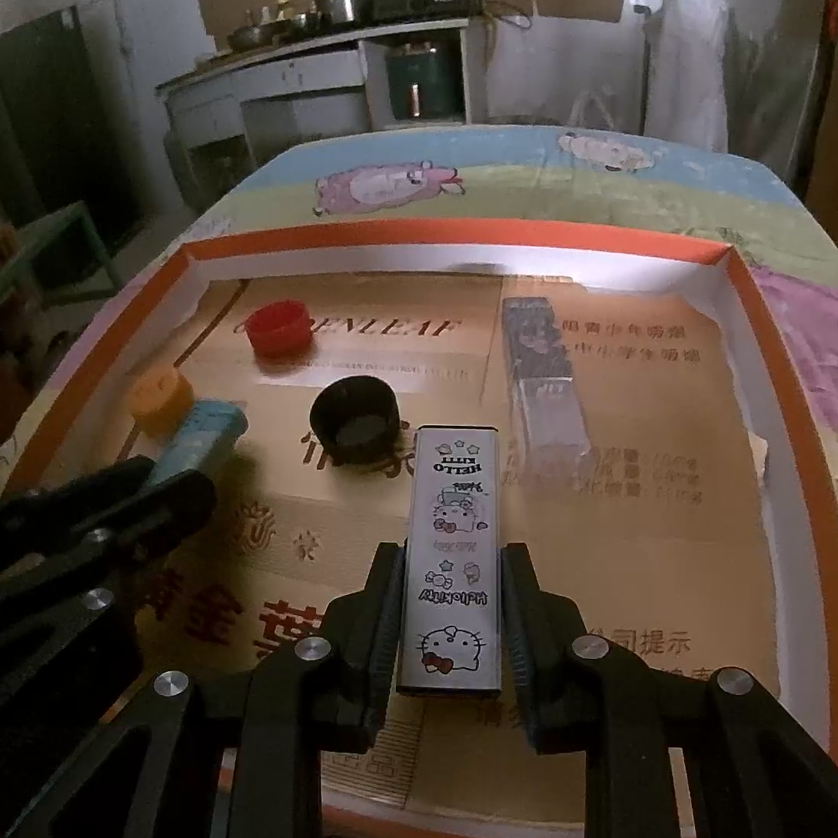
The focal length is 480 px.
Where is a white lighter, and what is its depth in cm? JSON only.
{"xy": [453, 652], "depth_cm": 10.6}
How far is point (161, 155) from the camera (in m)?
1.826
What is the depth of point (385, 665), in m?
0.081
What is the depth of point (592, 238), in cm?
19.7
